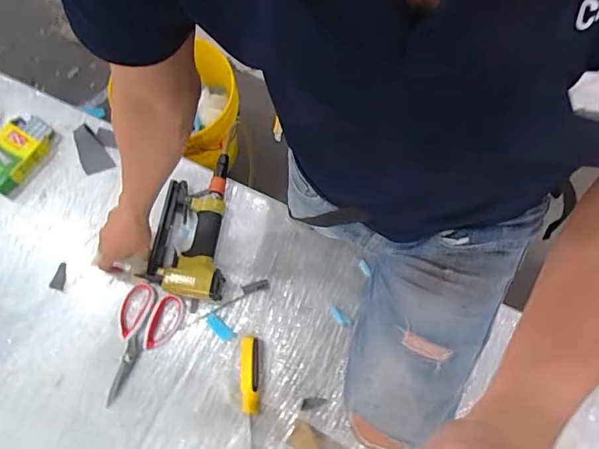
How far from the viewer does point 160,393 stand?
72.8 cm

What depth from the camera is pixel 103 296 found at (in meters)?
0.770

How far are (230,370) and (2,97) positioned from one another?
2.271 feet

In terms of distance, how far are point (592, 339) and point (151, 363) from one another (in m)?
0.659

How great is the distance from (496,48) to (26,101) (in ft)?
2.971

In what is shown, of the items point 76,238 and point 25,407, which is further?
point 76,238

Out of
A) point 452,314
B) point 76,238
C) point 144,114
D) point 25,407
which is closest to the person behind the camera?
point 144,114

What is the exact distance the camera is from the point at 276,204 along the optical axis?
0.837 meters

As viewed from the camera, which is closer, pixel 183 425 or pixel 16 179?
pixel 183 425

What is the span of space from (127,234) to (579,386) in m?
0.569

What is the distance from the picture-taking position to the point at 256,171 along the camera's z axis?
1556mm

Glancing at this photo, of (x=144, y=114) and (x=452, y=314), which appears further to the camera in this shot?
(x=452, y=314)

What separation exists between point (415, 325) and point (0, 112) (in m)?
0.853

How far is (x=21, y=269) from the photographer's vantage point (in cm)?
77.6

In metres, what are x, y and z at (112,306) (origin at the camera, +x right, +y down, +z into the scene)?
(-0.316, 0.138, 0.767)

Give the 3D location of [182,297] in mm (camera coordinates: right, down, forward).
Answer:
(-198, 123, 769)

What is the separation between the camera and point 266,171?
157.3cm

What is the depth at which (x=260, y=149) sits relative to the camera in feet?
5.145

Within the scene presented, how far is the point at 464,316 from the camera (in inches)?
20.89

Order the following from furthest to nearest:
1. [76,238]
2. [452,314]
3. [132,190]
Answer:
[76,238] → [132,190] → [452,314]

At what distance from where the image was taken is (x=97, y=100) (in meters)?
1.591

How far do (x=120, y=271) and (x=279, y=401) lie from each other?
0.336m

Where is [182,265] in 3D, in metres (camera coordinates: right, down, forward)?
(-0.195, 0.069, 0.760)
